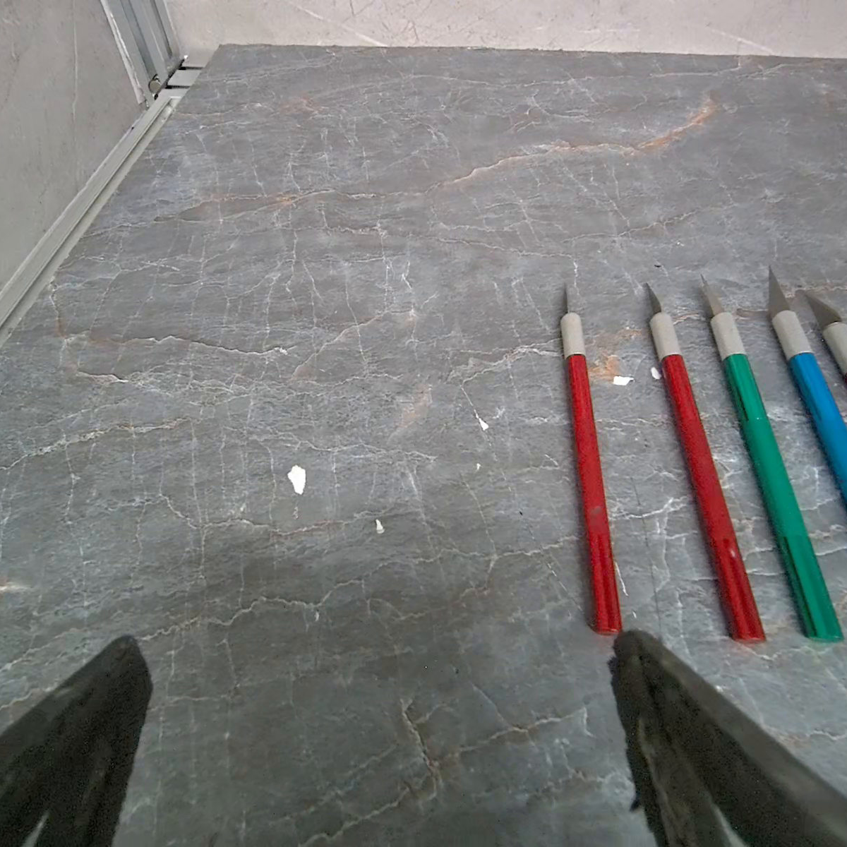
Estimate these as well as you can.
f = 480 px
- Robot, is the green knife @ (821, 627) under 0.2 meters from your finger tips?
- yes
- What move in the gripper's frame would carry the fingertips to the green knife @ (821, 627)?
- 0.124 meters to the right, then 0.024 meters down, then 0.030 meters forward
